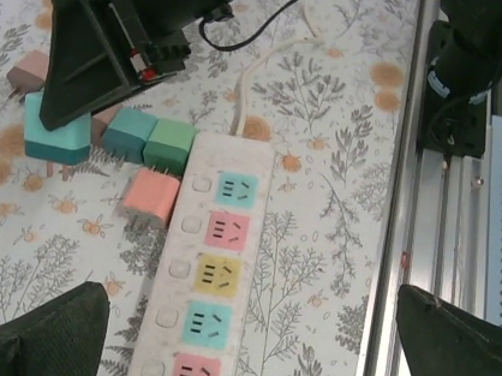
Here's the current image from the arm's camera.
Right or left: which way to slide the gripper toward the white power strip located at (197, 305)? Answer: Left
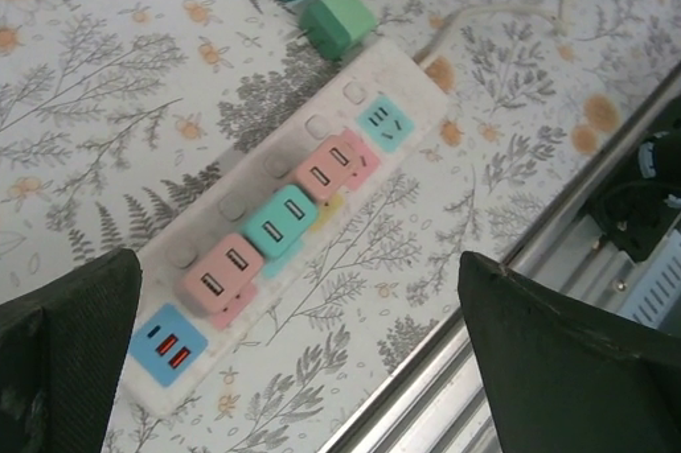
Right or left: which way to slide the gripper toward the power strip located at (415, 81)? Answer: Right
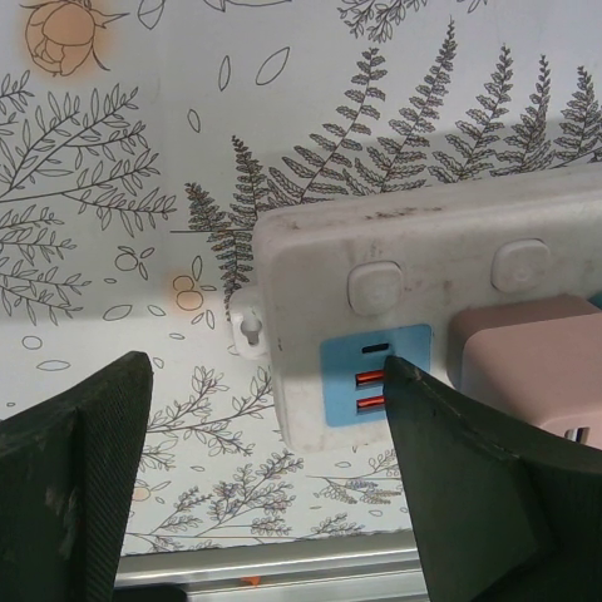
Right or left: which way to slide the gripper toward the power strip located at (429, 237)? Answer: Right
